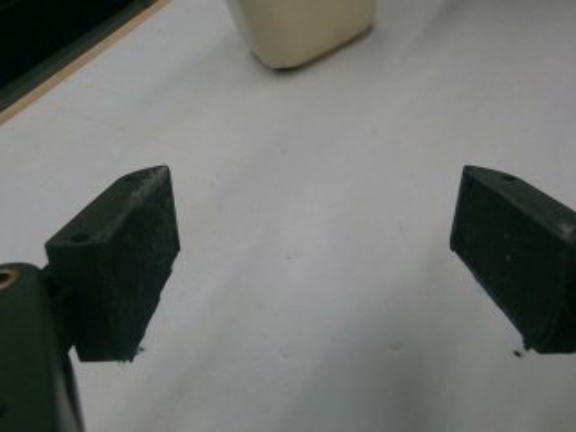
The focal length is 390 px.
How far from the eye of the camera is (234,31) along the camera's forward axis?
1.050ft

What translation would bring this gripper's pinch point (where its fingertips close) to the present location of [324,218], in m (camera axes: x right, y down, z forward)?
(0.009, 0.006, 0.057)

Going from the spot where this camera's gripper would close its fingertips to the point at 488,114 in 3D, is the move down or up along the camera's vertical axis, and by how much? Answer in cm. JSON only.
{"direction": "up", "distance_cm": 4.2}

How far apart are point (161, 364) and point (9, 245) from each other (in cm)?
14.0

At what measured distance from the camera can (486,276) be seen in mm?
94

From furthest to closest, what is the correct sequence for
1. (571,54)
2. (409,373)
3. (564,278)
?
(571,54) → (409,373) → (564,278)

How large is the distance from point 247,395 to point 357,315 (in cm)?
4.4

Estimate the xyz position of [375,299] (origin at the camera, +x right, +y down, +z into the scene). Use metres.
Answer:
(0.030, 0.029, 0.134)

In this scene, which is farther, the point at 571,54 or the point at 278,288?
the point at 571,54

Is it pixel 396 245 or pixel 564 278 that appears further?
pixel 396 245

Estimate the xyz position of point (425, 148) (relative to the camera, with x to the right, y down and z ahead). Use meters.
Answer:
(0.061, -0.030, 0.172)

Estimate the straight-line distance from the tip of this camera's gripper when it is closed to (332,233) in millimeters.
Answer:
54

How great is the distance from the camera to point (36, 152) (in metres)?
0.29

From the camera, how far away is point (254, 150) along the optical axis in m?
0.21

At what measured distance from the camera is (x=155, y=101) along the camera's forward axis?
0.28m

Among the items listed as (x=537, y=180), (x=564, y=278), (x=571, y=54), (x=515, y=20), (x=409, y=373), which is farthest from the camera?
(x=515, y=20)

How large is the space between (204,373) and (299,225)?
0.07 m

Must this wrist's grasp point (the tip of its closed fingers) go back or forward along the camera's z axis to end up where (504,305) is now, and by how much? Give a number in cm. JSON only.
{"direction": "back", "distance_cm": 1.9}

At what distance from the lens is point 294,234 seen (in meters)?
0.16

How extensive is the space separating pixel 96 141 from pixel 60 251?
0.23 metres

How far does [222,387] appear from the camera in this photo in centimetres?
13.1

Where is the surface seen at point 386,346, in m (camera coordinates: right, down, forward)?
(0.031, 0.042, 0.123)

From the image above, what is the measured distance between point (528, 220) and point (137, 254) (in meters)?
0.08

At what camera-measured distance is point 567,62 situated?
180mm

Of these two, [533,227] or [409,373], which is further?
[409,373]

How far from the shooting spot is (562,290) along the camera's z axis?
7.2 cm

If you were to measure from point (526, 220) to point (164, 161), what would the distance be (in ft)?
0.64
